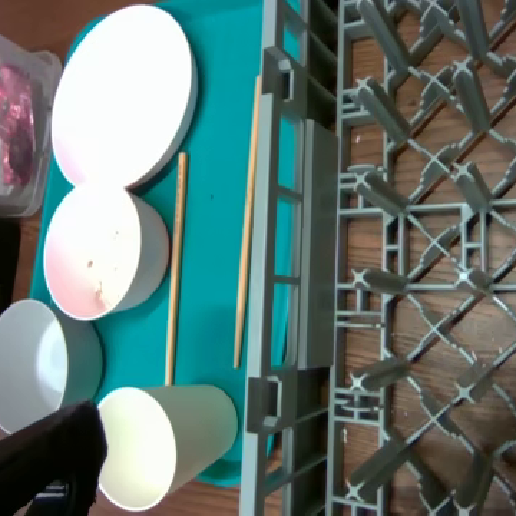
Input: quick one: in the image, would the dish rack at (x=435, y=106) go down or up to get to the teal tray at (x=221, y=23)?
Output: up
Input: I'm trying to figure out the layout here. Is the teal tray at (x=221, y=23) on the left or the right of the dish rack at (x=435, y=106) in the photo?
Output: left
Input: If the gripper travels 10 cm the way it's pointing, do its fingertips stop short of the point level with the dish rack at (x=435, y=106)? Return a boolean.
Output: True
